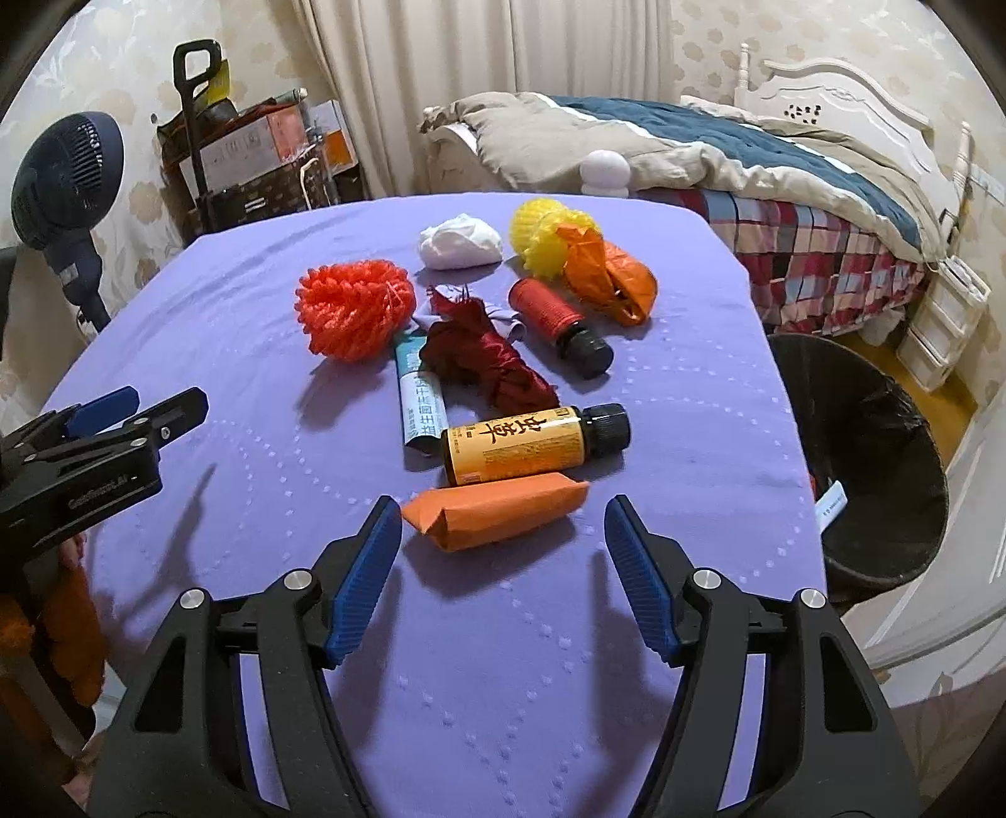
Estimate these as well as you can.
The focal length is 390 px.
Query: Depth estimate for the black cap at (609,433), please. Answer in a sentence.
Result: From the viewpoint of this photo, the black cap at (609,433) is 14.2 cm away.
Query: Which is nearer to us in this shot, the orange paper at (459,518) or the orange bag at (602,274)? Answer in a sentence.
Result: In this photo, of the orange paper at (459,518) and the orange bag at (602,274), the one closer to the camera is the orange paper.
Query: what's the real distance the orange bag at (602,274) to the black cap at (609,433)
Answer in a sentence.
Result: The straight-line distance between the orange bag at (602,274) and the black cap at (609,433) is 9.6 cm.
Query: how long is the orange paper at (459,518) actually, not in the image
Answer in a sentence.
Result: In real life, the orange paper at (459,518) is about 5.8 cm long.
